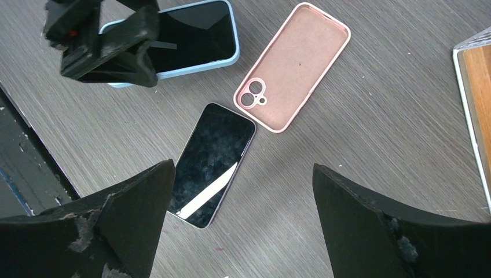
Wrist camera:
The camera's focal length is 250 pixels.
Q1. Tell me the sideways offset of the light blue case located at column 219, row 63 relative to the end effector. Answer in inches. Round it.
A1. Left 1 inch

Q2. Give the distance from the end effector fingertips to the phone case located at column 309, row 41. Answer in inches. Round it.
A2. 9 inches

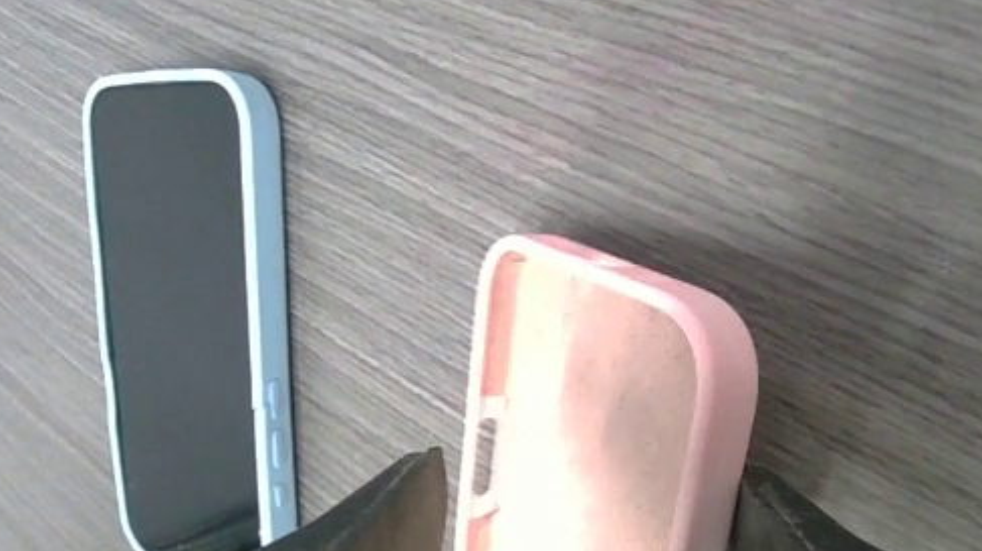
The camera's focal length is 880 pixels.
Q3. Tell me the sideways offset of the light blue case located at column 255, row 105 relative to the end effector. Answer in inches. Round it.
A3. Left 3 inches

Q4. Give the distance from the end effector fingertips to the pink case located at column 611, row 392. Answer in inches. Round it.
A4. 1 inch

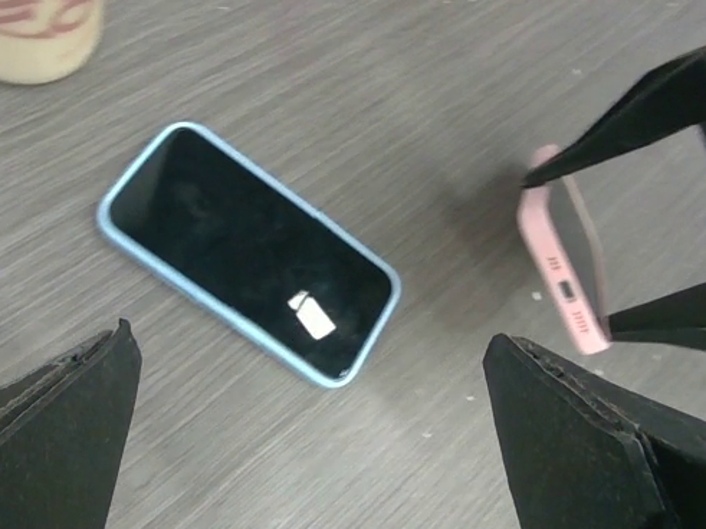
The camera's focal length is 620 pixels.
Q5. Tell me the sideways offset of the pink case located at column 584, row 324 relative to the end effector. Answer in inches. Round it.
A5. Right 5 inches

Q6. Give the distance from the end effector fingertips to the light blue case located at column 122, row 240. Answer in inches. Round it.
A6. 7 inches

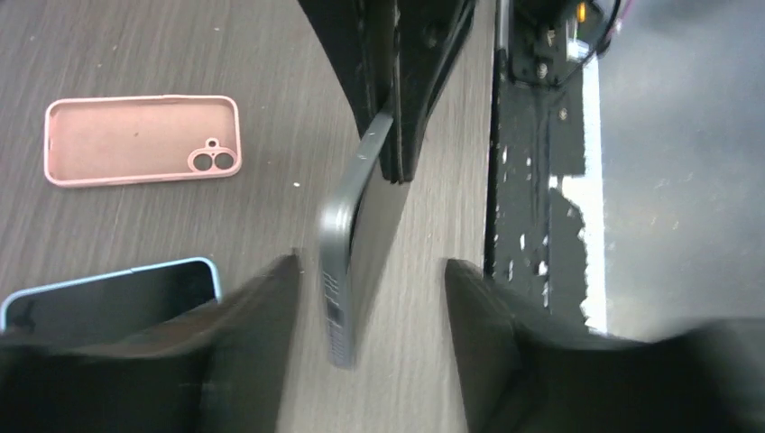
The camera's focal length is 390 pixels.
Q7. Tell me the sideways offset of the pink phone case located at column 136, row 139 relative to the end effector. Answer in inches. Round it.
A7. Left 8 inches

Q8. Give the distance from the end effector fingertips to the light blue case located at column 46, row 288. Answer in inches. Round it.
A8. 12 inches

